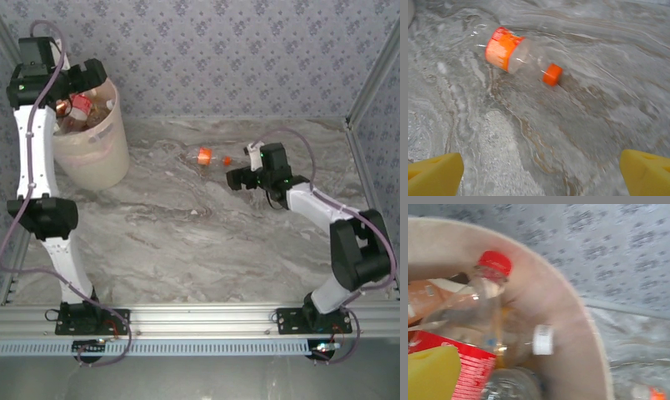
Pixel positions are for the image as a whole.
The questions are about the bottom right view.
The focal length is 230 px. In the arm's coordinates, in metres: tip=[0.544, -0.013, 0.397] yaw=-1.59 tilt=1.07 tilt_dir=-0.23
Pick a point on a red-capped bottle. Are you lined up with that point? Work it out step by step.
Red-capped bottle: pixel (494, 264)
Going straight down, the gripper lands at: (513, 391)
Error right in the picture ~ -0.039 m
Error up in the picture ~ 0.095 m
Picture right, in the arm's axes = (cos(yaw), sin(yaw)) = (cos(-1.59), sin(-1.59)) = (-0.019, -1.000)
Picture up, in the arm's axes = (-sin(yaw), cos(yaw)) = (1.000, -0.019)
Move = error right * picture right + error up * picture up = -0.039 * (-0.019, -1.000) + 0.095 * (1.000, -0.019) = (0.096, 0.037) m
New position = tip + move = (0.544, -0.013) + (0.096, 0.037) = (0.640, 0.024) m
Distance to move = sqrt(0.096**2 + 0.037**2) = 0.103 m
Lined up (within 0.02 m)? 0.103 >= 0.02, so no
